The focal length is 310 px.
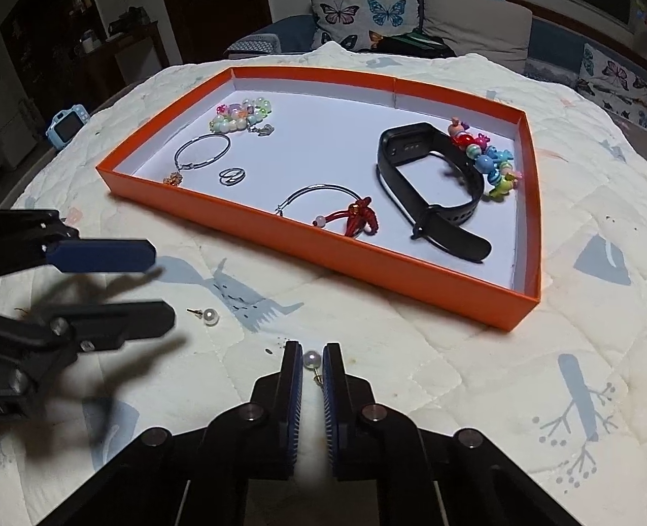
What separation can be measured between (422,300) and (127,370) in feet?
0.48

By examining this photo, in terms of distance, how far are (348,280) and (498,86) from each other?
32.1 centimetres

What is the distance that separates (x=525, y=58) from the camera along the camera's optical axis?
115.5 cm

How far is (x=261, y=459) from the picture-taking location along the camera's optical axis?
6.3 cm

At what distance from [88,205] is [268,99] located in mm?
200

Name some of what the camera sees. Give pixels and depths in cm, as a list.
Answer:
- quilt (459, 374): 11.5 cm

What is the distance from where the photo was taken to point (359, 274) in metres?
0.14

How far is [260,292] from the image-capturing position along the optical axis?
14.9 cm

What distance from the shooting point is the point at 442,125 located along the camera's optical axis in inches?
8.98

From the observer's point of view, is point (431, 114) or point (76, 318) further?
point (431, 114)

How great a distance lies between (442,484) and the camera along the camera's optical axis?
0.06 m

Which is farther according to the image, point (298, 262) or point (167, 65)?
point (167, 65)

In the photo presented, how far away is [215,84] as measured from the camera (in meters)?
0.28

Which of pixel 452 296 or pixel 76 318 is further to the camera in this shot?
pixel 452 296

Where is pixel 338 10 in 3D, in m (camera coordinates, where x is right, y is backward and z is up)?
(0.097, -1.275, 1.363)

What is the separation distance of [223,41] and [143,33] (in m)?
0.68

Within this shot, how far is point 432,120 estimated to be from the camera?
0.23 meters

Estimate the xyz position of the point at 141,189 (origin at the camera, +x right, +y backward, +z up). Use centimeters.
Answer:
(-11.9, -17.7, 5.0)
